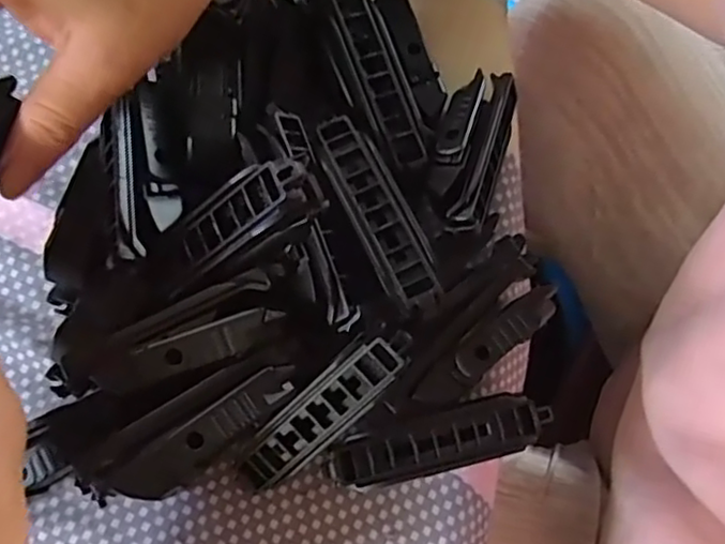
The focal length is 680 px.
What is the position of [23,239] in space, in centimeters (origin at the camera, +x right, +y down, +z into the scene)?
(-13.4, -1.3, 27.1)

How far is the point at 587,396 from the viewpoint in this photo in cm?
69.8

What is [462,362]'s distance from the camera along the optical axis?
243mm

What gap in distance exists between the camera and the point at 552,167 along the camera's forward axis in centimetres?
40.4

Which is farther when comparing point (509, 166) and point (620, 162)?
point (620, 162)

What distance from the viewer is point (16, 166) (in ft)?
0.707

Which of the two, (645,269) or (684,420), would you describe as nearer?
(684,420)

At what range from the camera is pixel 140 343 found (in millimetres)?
221

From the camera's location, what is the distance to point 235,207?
21.0 cm

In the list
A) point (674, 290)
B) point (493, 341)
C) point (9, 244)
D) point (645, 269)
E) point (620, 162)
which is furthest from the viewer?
point (645, 269)

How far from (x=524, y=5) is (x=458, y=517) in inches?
11.24

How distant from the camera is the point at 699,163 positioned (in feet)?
1.273

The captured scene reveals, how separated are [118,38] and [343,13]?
8.2 cm

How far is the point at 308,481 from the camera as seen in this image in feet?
0.835

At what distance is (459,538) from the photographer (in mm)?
252

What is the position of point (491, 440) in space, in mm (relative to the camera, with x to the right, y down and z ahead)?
(45, 60, 240)

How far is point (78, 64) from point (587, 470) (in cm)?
37.6

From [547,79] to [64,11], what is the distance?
0.262 m

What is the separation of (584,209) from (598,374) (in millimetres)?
334

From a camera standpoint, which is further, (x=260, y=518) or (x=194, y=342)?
(x=260, y=518)

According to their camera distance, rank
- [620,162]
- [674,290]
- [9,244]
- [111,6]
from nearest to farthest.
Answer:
[111,6] → [9,244] → [674,290] → [620,162]

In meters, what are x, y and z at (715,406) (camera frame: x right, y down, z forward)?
(0.148, 0.056, 0.282)

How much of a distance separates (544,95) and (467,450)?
225mm
